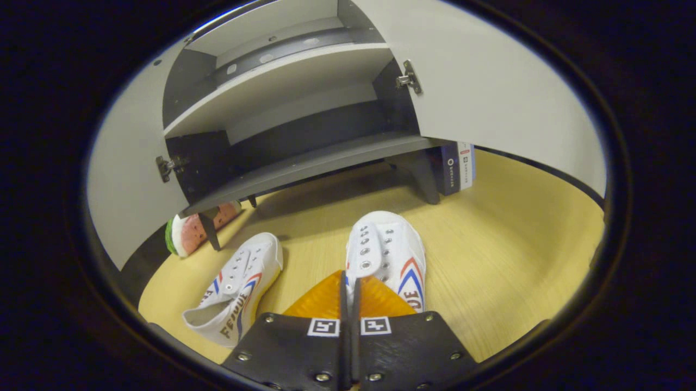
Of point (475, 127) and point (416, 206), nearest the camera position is point (475, 127).
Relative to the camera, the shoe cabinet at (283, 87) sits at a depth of 10 inches.
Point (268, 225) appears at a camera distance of 14 inches.
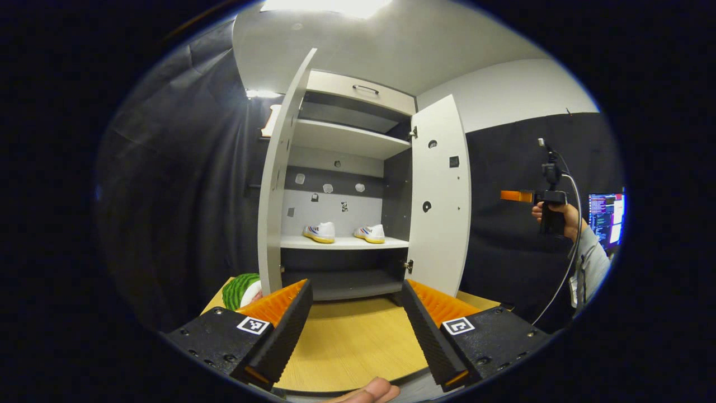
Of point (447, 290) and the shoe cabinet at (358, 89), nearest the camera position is point (447, 290).
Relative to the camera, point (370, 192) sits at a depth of 34 inches.
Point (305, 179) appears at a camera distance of 29 inches.
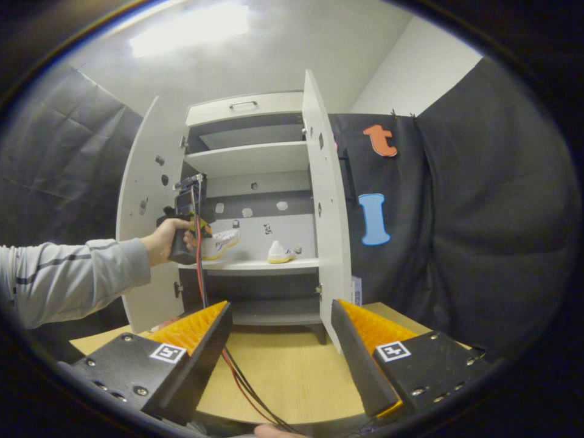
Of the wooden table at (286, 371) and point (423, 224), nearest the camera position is the wooden table at (286, 371).
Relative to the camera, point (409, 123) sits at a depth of 42 inches.
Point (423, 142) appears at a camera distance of 40 inches.
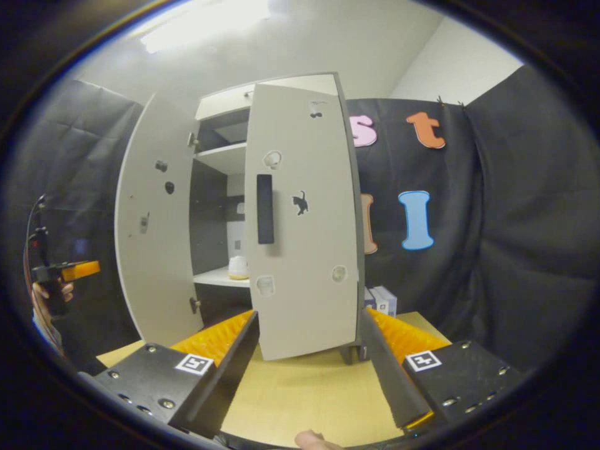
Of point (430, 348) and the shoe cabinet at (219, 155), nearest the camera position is point (430, 348).
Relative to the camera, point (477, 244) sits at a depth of 29 inches.
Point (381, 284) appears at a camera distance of 34 inches.
